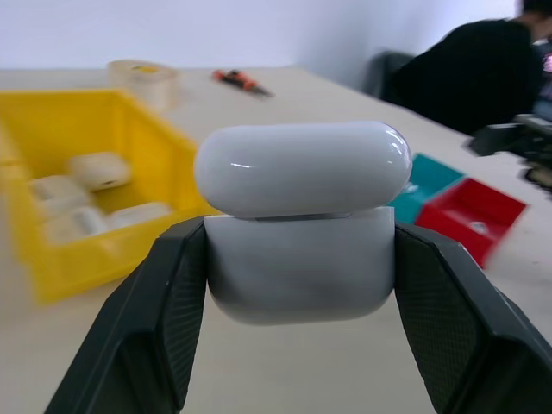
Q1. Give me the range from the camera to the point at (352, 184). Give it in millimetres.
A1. Its depth is about 79 mm.

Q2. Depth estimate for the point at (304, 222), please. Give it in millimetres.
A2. Somewhere near 86 mm.

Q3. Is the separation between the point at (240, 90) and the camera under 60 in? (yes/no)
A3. yes

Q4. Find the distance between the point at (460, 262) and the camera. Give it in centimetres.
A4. It's 7 cm away.

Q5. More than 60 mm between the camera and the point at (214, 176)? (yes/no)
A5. yes

